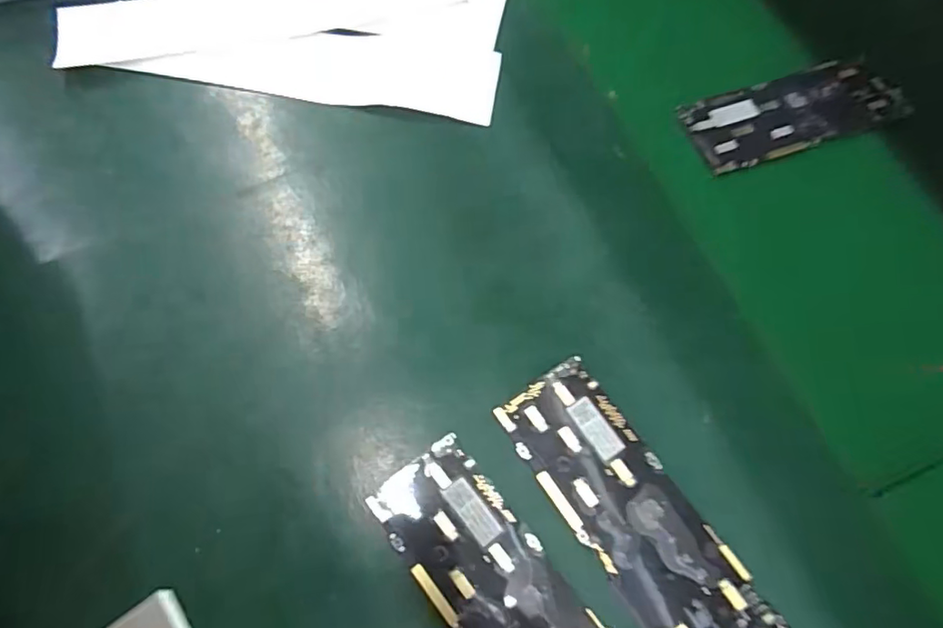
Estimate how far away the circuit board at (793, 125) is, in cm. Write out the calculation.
Edge pixels: (692, 145), (894, 83)
Actual size: about 11.2 cm
Size in pixels = sqrt((894 - 692)^2 + (145 - 83)^2) = 211 px
Focal length: about 570 px
Distance = focal length * actual size / size in pixels = 570 * 11.2 / 211 = 30.3 cm
